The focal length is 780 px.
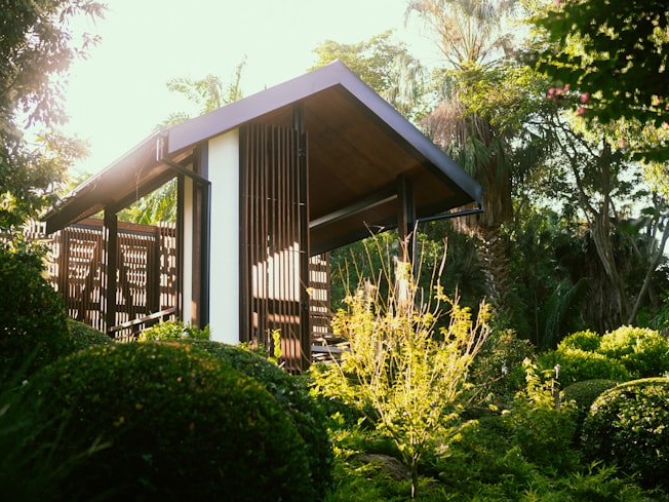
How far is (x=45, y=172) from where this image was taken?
328 inches

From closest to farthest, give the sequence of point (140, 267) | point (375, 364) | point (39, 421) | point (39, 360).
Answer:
1. point (39, 421)
2. point (39, 360)
3. point (375, 364)
4. point (140, 267)

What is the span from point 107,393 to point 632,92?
111 inches

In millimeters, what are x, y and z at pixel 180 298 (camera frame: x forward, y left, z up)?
(9823, 1928, -591)

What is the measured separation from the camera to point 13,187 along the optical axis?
812 cm

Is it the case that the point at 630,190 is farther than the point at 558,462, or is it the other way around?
the point at 630,190

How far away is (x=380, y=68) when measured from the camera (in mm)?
28822

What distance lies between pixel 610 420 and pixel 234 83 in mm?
24237

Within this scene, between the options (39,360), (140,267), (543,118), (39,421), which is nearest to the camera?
(39,421)

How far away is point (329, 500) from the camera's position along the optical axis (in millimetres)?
4949

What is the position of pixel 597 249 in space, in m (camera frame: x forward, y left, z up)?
(23.78, -8.11, 0.03)

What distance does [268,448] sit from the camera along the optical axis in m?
3.65

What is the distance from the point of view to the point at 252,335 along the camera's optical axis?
9.40m

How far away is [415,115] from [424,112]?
1343 millimetres

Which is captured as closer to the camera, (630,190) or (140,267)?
(140,267)

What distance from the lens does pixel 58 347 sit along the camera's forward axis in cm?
555

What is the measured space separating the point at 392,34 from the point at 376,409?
24.0 m

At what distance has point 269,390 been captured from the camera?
15.4 feet

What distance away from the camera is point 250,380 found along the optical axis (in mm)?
3982

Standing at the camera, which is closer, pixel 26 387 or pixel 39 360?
pixel 26 387

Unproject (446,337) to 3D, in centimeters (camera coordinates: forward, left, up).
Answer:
(639, -93, -71)

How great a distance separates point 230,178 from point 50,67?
2.36 meters

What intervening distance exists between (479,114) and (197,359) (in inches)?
674
